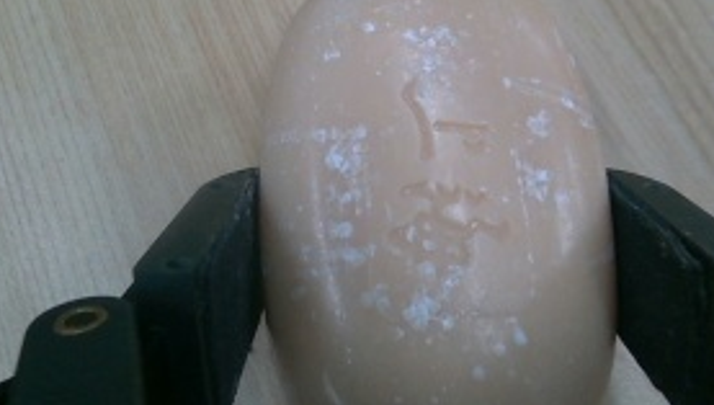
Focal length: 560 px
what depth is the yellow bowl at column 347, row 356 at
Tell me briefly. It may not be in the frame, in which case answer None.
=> None
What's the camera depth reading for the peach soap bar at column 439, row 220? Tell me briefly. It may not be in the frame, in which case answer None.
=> That's 7.6 centimetres.
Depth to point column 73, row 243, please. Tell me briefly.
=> Maybe 12.4 centimetres.
